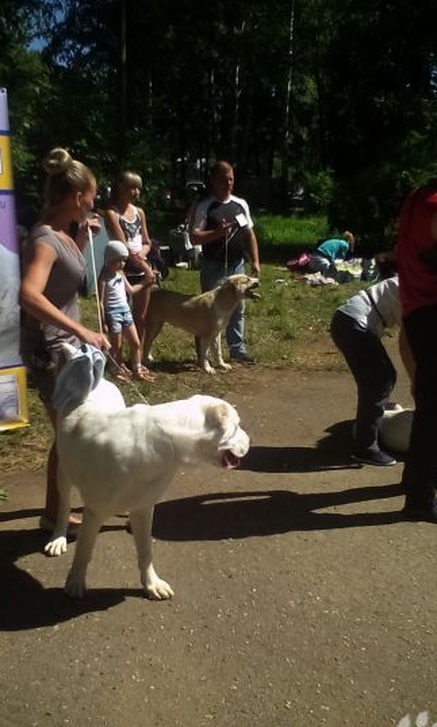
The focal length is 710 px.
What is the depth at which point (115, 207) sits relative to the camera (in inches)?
288

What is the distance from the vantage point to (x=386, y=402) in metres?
5.47

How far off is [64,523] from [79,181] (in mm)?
1829

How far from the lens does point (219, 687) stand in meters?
2.85

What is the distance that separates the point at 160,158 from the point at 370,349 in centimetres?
1258

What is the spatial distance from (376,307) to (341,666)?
2.83m

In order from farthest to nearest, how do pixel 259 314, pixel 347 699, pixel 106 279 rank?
pixel 259 314
pixel 106 279
pixel 347 699

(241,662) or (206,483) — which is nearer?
(241,662)

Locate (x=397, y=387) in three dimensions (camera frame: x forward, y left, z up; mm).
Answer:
(7099, -1776, -236)

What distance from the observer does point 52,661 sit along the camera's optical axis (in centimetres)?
299

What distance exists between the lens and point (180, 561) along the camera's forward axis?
12.5ft

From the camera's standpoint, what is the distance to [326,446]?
565 cm

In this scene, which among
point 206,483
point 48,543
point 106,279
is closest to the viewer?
point 48,543

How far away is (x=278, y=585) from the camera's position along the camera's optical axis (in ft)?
11.8

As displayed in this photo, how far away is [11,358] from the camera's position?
539cm

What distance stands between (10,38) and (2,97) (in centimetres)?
1714

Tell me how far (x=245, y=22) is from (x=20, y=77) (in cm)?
1748

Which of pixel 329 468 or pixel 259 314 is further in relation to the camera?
pixel 259 314

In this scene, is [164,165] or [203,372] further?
[164,165]

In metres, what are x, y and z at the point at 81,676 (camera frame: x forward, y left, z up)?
(2.90, 0.56, -1.28)

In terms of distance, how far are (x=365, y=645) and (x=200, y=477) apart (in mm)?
2016

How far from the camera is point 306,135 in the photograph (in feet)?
130

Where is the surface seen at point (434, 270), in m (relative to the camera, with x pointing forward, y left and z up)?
(4.07, -1.23, 0.53)
